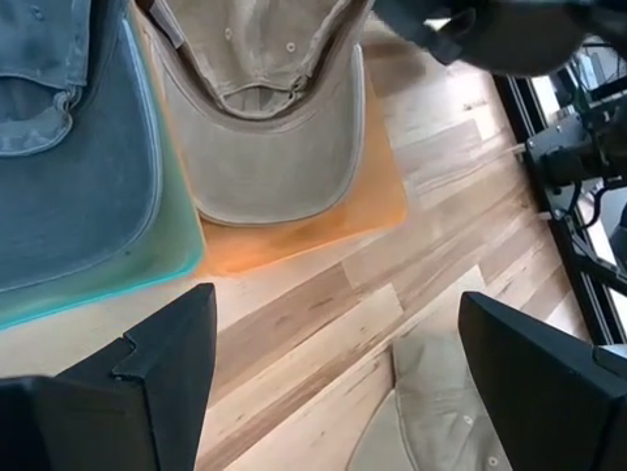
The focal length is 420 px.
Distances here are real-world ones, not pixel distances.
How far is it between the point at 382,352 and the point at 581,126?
23.13 inches

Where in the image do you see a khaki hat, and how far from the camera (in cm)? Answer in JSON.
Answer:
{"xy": [263, 118], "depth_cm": 35.5}

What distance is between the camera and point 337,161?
0.344 m

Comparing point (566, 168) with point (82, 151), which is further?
point (566, 168)

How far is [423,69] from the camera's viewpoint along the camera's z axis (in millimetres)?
549

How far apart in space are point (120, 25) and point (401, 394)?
36.2 centimetres

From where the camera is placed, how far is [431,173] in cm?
51.6

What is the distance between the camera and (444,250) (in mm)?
502

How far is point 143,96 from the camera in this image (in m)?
0.253

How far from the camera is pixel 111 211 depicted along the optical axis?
0.865ft

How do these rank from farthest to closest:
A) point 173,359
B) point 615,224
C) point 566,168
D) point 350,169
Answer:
point 615,224
point 566,168
point 350,169
point 173,359

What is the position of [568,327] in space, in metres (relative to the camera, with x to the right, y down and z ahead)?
(0.398, 0.143, 0.642)

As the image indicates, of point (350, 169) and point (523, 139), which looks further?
point (523, 139)

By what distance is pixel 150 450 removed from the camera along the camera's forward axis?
6.8 cm

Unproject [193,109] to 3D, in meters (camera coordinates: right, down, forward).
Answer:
(-0.089, -0.094, 0.319)

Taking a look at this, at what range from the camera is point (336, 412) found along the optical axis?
37.2cm

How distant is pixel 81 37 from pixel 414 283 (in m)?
0.366

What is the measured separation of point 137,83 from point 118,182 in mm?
60

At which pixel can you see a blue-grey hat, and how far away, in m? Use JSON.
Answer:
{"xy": [9, 131], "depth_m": 0.248}
